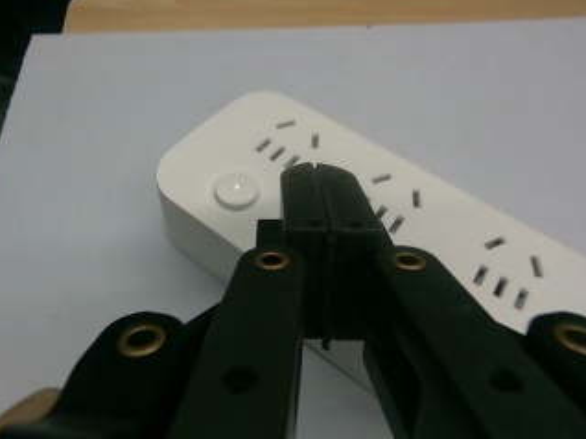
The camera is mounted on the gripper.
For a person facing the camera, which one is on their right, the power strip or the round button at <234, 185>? The round button
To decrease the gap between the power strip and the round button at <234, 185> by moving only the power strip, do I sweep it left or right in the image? Left
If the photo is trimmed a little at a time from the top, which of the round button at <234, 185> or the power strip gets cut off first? The round button
